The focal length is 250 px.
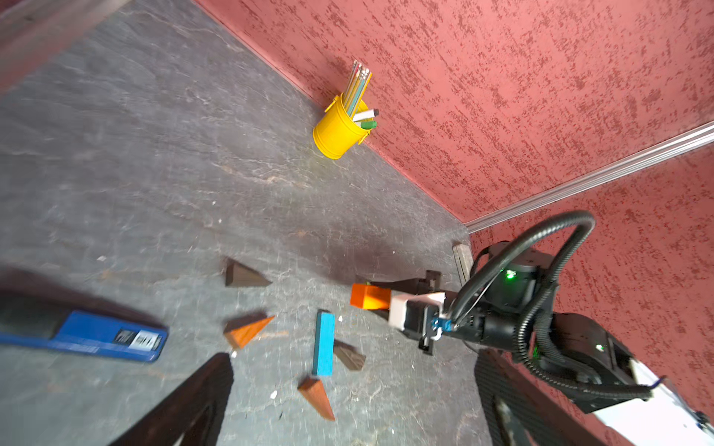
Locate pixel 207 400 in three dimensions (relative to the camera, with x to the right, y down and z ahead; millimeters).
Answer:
(-47, 54, 80)

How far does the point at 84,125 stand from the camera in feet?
1.04

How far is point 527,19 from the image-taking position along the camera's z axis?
0.49 m

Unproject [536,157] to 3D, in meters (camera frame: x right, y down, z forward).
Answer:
(0.555, -0.181, 0.764)

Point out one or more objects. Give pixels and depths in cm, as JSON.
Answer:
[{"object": "orange block", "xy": [368, 297], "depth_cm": 35.8}]

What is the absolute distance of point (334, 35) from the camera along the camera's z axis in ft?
1.80

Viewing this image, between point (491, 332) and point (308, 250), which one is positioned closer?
point (491, 332)

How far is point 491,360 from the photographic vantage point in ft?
0.28

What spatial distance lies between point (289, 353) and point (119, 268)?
0.24 meters

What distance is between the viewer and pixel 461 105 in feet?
2.12

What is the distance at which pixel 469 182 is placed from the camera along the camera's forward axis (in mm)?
870

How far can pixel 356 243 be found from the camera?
57.2cm

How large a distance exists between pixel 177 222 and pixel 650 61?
0.95m

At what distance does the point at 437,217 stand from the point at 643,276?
20.95 inches

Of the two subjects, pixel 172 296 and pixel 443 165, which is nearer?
pixel 172 296

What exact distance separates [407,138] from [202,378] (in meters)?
0.75

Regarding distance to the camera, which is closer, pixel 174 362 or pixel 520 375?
pixel 520 375

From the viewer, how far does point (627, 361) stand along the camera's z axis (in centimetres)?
28.0
